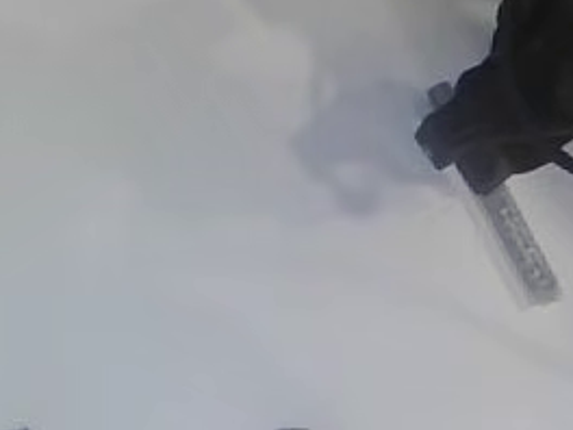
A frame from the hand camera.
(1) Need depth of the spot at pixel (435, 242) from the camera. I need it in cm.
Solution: It's roughly 57 cm from the lens.
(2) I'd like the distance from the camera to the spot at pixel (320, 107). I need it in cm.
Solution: 59 cm, roughly.
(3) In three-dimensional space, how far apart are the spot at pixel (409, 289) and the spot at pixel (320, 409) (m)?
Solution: They're about 0.08 m apart.
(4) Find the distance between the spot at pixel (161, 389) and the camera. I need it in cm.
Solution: About 51 cm from the camera.
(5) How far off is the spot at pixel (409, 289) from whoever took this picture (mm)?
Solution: Around 560 mm.
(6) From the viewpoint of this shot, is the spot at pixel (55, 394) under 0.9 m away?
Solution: yes
